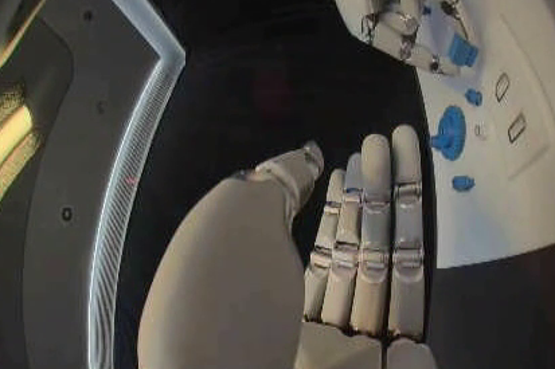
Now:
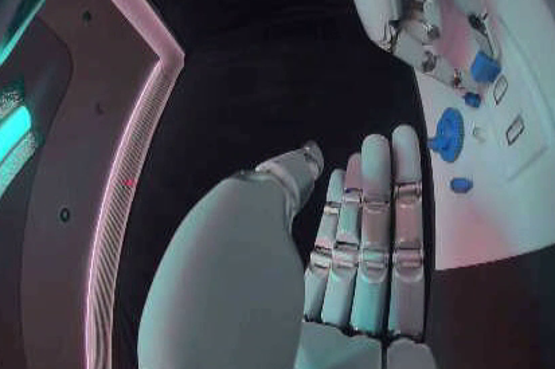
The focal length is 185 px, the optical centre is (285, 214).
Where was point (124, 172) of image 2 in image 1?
[125, 172]
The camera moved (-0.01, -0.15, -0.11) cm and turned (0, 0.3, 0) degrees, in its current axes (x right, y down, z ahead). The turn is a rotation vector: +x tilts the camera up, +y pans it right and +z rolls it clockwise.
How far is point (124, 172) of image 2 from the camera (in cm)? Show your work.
Same point in image 1: (125, 172)
Lens distortion: too large to triangulate
Estimated depth ≈ 80.3 cm
